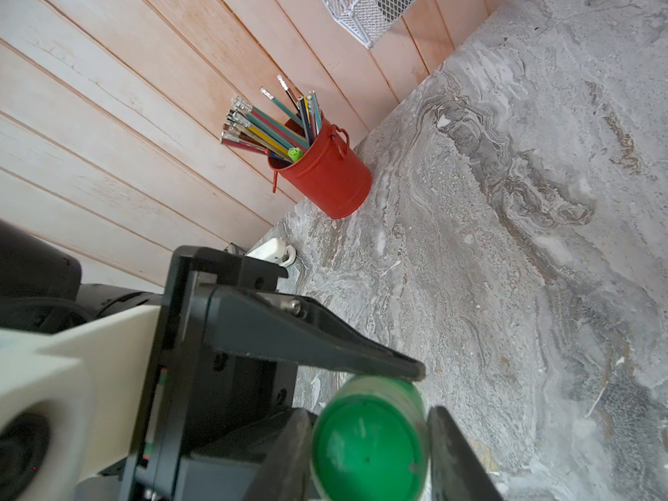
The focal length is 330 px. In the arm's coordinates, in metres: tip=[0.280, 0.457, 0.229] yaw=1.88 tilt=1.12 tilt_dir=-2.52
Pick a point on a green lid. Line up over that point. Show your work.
Green lid: at (368, 455)
Going straight down, the gripper lands at: (375, 427)
Offset right in the image ≈ 0.001 m
Offset up in the image ≈ -0.007 m
Image right, in the arm's axes = (cos(yaw), sin(yaw)) = (cos(1.88), sin(1.88)) = (-0.304, 0.953)
Image up, in the arm's axes = (-sin(yaw), cos(yaw)) = (-0.953, -0.304)
Move = offset right × image right + offset up × image up = 0.001 × (-0.304, 0.953) + (-0.007) × (-0.953, -0.304) = (0.006, 0.003) m
Target = tip + move = (0.280, 0.457) + (0.006, 0.003) = (0.286, 0.460) m
Length of the move = √(0.006² + 0.003²) = 0.007 m
Lined up before moving (within 0.02 m)? 0.007 < 0.02, so yes
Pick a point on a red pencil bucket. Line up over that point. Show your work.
Red pencil bucket: at (329, 175)
Going straight down, the gripper lands at: (375, 427)
Offset right in the image ≈ -0.161 m
Offset up in the image ≈ 0.287 m
Image right, in the arm's axes = (cos(yaw), sin(yaw)) = (cos(1.88), sin(1.88)) = (-0.304, 0.953)
Image up, in the arm's axes = (-sin(yaw), cos(yaw)) = (-0.953, -0.304)
Move = offset right × image right + offset up × image up = -0.161 × (-0.304, 0.953) + 0.287 × (-0.953, -0.304) = (-0.225, -0.241) m
Target = tip + move = (0.280, 0.457) + (-0.225, -0.241) = (0.055, 0.216) m
Length of the move = √((-0.225)² + (-0.241)²) = 0.330 m
Lined up before moving (within 0.02 m)? 0.330 ≥ 0.02, so no
